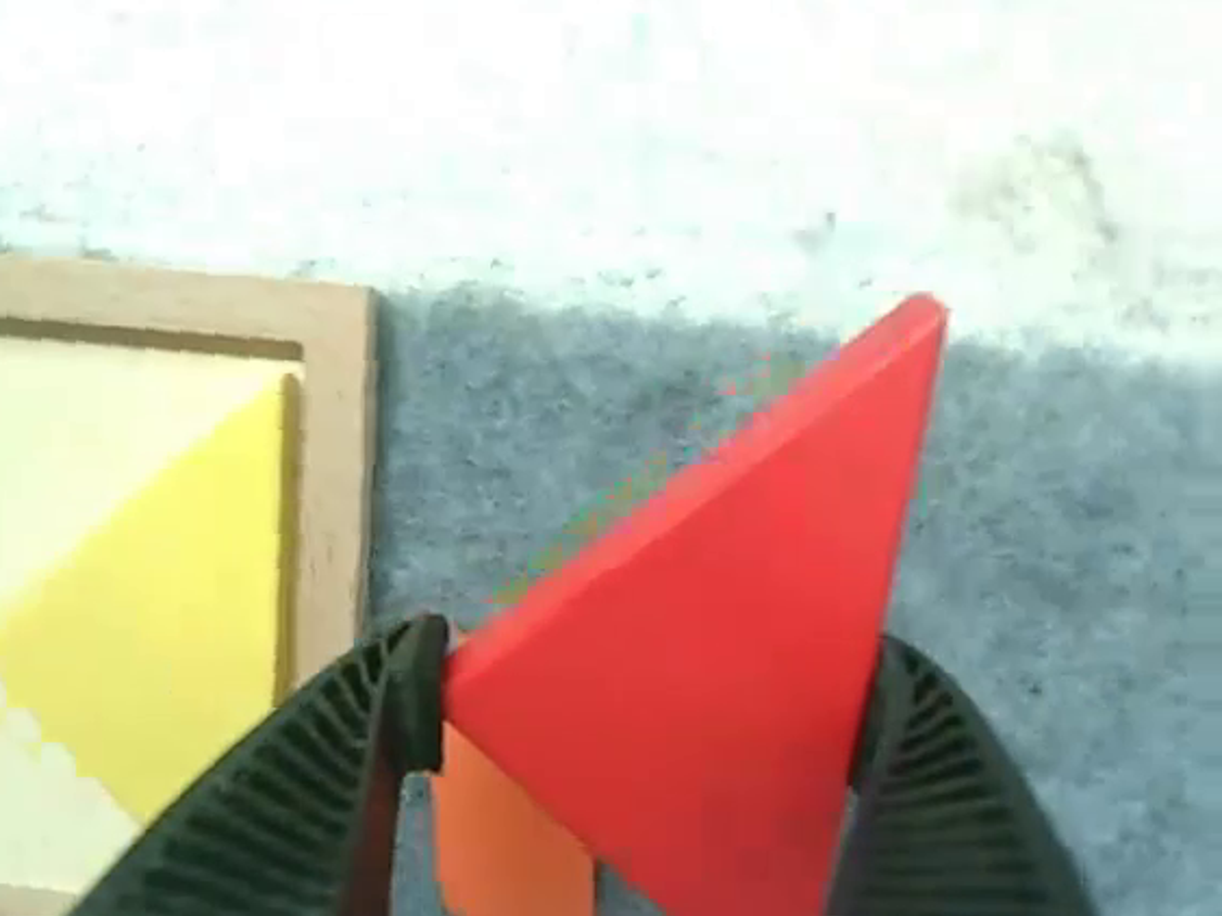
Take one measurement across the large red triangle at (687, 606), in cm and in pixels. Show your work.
Physical size ≈ 3.8 cm
Endpoints: (550, 576), (874, 648)
Size in the image = √((874 - 550)² + (648 - 576)²) = 332 px
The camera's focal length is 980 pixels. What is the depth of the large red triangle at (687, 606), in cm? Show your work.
Distance from the camera = focal length × physical size / size in the image = 980 × 3.8 / 332 = 11.2 cm
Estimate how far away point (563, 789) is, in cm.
11.8
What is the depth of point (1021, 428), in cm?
14.7
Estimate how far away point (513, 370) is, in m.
0.150
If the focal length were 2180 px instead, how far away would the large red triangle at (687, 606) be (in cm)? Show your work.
Distance from the camera = focal length × physical size / size in the image = 2180 × 3.8 / 332 = 25.0 cm
